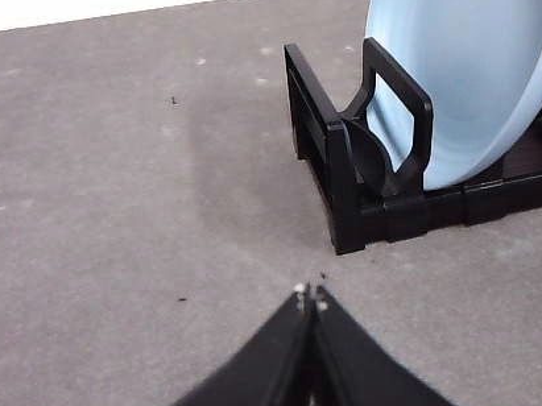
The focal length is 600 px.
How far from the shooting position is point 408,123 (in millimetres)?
370

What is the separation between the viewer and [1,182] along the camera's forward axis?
42.6 centimetres

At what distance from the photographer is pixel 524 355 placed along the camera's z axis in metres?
0.25

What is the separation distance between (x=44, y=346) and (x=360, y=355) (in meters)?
0.24

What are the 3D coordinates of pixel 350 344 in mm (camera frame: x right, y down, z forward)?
(13, 24, 101)

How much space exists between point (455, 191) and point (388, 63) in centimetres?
8.4

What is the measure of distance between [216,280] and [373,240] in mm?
87

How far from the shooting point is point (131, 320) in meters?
0.30

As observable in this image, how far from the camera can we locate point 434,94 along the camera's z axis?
14.09 inches

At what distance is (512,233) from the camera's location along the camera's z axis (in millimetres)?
318

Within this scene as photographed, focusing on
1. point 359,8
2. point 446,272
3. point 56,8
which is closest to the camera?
point 446,272

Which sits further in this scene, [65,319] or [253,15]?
[253,15]

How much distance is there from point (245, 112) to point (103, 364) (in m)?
0.25

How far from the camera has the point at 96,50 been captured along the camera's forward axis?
2.054ft

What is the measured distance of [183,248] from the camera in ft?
1.12

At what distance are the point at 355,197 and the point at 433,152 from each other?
0.05 meters

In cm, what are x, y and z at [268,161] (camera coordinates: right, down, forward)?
(-0.2, -2.9, 41.1)

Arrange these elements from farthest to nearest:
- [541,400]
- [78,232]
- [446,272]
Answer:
1. [78,232]
2. [446,272]
3. [541,400]

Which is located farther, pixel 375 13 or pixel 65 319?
pixel 375 13

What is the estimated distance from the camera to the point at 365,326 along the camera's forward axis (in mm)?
279

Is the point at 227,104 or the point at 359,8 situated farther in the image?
the point at 359,8

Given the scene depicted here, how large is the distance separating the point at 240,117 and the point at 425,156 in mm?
196

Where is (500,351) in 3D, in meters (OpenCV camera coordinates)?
(0.100, 0.065, 0.257)
